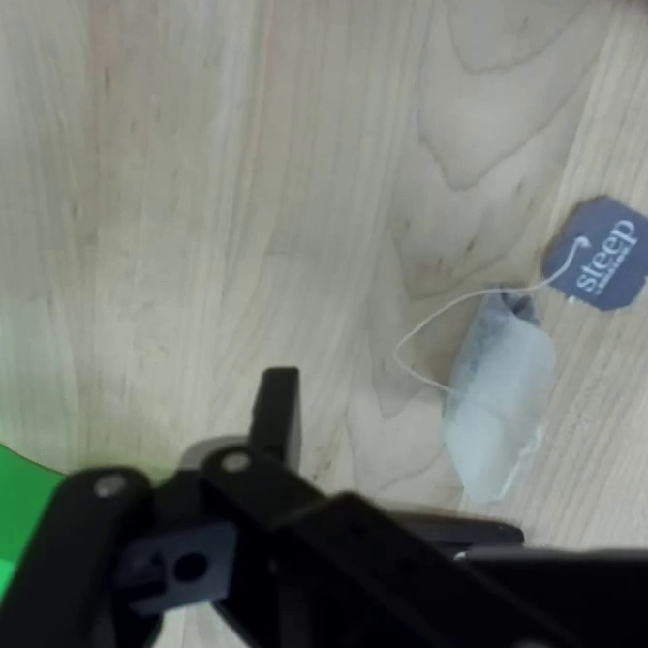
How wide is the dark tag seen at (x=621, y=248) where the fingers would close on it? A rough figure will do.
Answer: Probably around 3 cm.
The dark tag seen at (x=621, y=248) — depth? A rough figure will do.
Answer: Looks like 19 cm.
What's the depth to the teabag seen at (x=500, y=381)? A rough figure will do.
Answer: Estimated at 18 cm.
